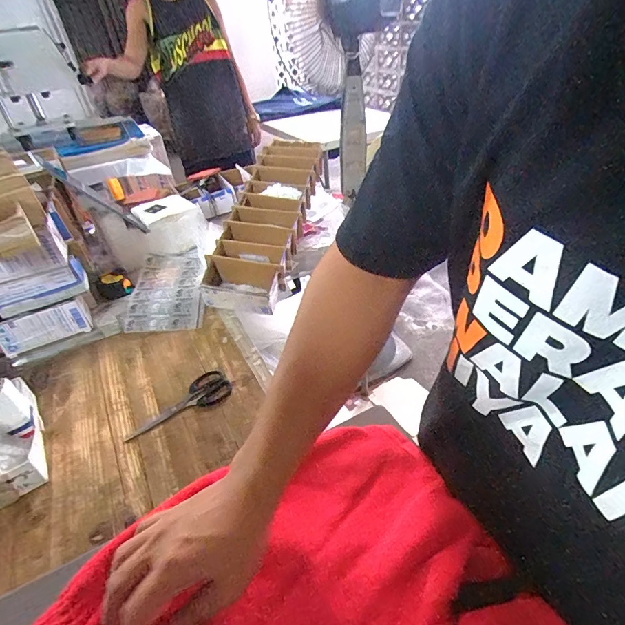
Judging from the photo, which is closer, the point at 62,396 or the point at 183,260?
the point at 62,396

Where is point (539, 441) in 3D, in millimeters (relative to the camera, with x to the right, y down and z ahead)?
(154, 88, 263)

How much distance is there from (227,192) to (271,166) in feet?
0.673

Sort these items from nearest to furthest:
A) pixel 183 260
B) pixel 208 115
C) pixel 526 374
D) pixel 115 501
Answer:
pixel 526 374 → pixel 115 501 → pixel 183 260 → pixel 208 115

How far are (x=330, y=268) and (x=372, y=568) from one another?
0.263 m

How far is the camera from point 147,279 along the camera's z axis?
3.059 feet

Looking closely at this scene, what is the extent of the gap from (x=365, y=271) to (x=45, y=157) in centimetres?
110.2

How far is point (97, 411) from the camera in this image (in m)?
0.672

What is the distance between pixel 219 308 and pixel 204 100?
1721mm

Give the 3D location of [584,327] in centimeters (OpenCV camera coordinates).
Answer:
(14.0, 0.8, 20.0)

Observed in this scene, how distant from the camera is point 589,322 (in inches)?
7.74

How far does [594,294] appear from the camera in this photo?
186 mm

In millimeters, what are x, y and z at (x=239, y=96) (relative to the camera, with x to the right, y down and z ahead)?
(-442, -1317, 2364)

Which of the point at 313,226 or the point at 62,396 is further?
the point at 313,226

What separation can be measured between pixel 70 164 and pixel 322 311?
1.378 meters

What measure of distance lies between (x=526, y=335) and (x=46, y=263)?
78.2 centimetres

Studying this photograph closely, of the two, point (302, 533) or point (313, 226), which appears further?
point (313, 226)

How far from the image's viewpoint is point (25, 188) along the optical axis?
631 millimetres

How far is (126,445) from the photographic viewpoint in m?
0.618

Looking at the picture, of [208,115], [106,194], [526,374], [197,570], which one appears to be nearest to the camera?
[526,374]

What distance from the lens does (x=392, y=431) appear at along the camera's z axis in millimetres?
435

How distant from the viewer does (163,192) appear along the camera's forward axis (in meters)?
1.135

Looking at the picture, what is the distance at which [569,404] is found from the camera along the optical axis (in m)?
0.238
